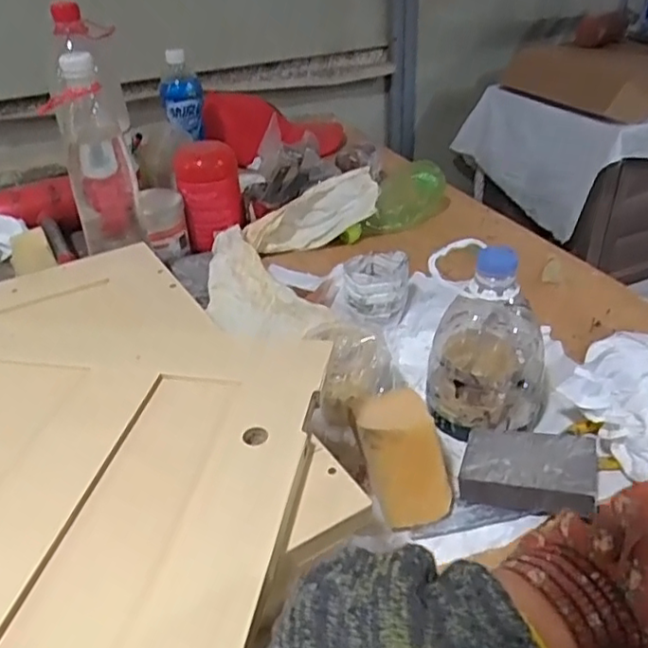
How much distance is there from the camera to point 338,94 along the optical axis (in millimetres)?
1328

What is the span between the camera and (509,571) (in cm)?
24.6

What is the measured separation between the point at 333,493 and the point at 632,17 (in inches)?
51.29

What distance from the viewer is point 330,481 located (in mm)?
346

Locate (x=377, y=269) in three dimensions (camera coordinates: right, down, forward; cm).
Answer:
(6.2, -6.3, 71.4)

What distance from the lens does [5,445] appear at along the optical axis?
1.197 ft

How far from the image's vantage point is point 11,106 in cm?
116.8

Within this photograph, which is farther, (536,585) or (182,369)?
(182,369)

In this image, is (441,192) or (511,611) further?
(441,192)

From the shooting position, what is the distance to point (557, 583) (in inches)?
9.07

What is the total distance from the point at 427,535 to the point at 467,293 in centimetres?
19.4

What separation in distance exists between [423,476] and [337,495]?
0.14 metres

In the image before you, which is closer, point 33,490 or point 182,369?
point 33,490

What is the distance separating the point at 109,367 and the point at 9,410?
66 millimetres

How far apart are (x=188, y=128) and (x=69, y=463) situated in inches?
30.08

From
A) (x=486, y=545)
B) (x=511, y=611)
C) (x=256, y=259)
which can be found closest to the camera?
(x=511, y=611)

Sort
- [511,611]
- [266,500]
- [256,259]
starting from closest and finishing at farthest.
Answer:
[511,611] → [266,500] → [256,259]

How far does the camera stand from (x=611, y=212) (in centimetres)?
127.8

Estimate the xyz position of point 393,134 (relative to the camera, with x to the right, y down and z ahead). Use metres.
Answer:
(0.190, -0.517, 1.670)

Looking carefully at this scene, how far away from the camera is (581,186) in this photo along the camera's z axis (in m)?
1.25

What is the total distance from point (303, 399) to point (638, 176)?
1120 millimetres

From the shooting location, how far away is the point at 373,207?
0.86 metres

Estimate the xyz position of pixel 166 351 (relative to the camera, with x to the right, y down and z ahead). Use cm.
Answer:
(-11.0, 1.9, 42.7)
